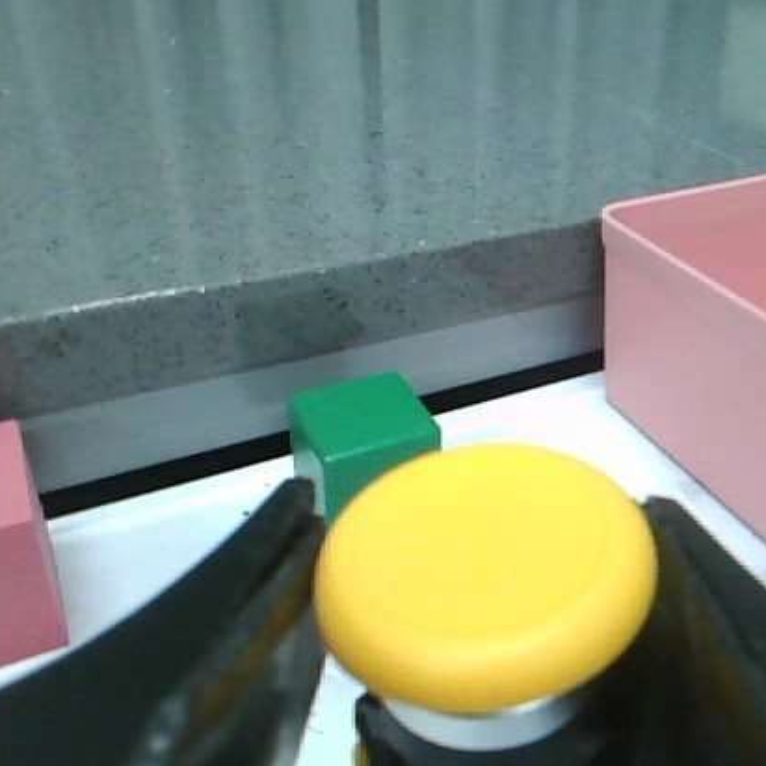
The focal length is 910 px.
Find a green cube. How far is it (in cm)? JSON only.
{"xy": [365, 424], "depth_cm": 35.5}
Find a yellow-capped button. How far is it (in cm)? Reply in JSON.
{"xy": [484, 582], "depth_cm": 9.7}
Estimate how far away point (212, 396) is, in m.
0.383
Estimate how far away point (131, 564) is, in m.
0.353
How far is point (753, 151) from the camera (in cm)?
52.0
